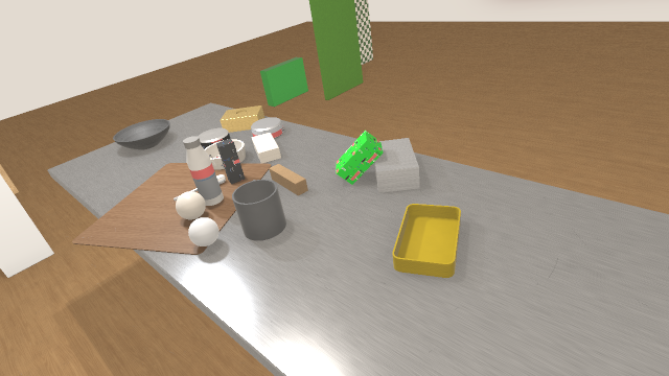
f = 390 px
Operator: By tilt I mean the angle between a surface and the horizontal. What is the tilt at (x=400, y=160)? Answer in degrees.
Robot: 0°
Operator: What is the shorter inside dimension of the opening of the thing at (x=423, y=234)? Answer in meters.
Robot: 0.08 m
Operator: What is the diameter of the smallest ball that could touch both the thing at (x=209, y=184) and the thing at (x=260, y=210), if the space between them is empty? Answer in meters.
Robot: 0.09 m
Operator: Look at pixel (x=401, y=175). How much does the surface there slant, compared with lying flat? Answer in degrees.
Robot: 90°
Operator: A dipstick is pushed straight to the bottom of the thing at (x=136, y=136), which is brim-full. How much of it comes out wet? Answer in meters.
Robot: 0.04 m
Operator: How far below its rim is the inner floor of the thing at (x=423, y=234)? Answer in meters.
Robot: 0.02 m
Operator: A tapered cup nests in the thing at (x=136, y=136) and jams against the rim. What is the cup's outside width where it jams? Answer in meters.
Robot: 0.15 m
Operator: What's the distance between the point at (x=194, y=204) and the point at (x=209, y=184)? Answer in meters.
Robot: 0.06 m
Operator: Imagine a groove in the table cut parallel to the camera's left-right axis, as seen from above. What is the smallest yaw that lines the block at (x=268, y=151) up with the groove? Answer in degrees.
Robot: 71°
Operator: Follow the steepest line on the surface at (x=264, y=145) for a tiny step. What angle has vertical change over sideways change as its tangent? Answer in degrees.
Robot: 1°
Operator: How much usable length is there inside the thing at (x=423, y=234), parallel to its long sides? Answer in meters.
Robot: 0.13 m
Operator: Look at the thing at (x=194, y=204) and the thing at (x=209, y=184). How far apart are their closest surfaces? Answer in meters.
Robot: 0.01 m
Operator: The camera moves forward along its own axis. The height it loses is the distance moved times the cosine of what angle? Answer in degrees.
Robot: 59°
